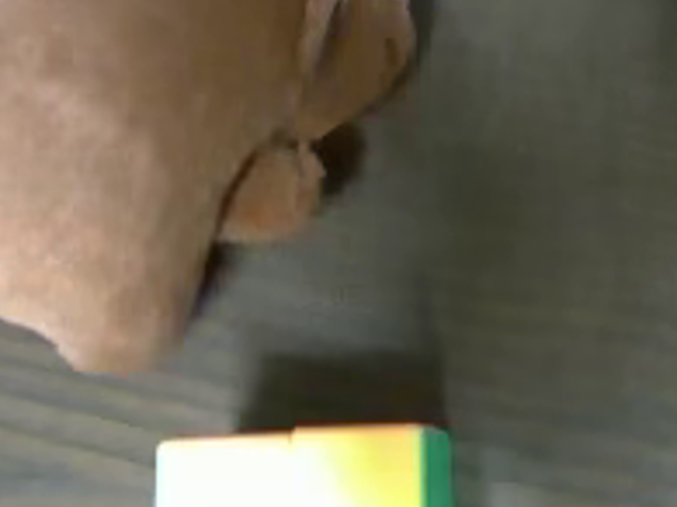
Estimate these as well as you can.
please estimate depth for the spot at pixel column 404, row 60 0.259 m
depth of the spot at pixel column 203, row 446 0.223 m
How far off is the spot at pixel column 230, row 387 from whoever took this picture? 0.275 m
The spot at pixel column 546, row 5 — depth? 0.278 m
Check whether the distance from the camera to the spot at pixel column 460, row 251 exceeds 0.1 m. yep
